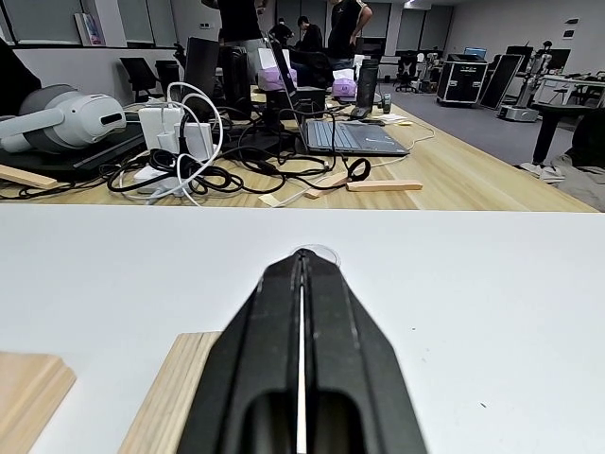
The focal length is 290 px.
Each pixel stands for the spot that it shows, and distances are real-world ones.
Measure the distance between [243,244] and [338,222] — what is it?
131 mm

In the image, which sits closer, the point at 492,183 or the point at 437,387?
the point at 437,387

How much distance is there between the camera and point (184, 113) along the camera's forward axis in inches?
20.50

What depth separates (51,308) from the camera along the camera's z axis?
0.243 metres

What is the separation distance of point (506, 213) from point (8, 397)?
1.788 feet

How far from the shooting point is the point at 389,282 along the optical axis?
28.3cm

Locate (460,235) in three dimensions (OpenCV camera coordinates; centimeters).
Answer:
(19.8, -1.0, 35.9)

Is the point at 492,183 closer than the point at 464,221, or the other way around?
the point at 464,221

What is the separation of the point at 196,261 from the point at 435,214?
1.068 ft

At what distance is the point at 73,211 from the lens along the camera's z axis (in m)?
0.391

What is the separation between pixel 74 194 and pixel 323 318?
1.772 feet

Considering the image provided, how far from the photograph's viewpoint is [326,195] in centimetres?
47.9

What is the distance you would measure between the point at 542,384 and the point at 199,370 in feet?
0.755

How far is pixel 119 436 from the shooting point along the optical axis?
16.4 cm

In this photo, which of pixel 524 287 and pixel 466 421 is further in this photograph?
pixel 524 287

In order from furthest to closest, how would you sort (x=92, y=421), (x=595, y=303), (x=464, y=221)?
(x=464, y=221)
(x=595, y=303)
(x=92, y=421)

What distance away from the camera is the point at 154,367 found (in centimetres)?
20.1

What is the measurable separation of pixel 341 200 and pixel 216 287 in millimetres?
260

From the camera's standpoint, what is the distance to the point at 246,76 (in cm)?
95.3

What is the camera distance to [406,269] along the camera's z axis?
301 millimetres

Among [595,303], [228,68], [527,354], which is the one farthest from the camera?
[228,68]

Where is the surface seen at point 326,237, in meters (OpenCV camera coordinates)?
(0.030, -0.007, 0.350)

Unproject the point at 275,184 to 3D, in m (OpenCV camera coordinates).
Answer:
(-0.047, -0.105, 0.511)
